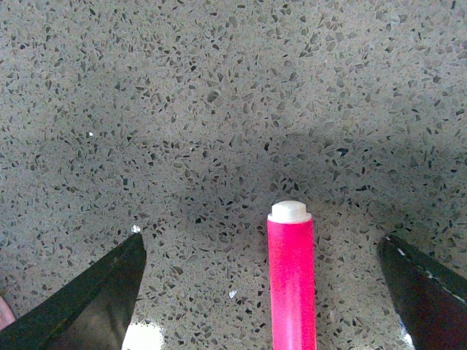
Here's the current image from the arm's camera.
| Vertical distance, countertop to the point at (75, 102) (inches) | 0 |
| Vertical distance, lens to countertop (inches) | 4 |
